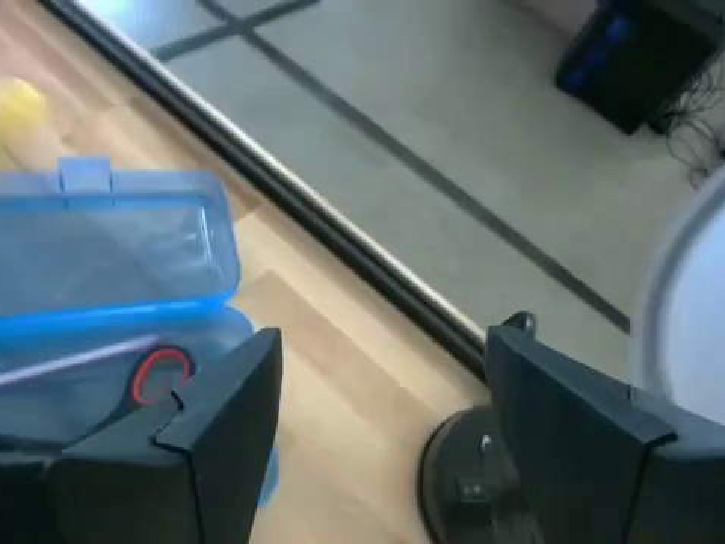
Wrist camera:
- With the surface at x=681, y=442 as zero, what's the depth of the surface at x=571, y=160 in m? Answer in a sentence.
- The surface at x=571, y=160 is 2.10 m farther back.
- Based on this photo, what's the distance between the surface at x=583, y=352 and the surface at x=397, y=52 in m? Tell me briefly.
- Roughly 1.51 m.
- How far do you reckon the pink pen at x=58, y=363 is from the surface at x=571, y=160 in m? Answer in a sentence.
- It's about 2.22 m.
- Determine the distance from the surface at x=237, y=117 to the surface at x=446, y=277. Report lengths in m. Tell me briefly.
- About 0.90 m apart.
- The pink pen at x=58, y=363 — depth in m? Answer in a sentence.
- I'd estimate 0.32 m.
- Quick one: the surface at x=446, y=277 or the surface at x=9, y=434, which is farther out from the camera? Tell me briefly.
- Farther: the surface at x=446, y=277
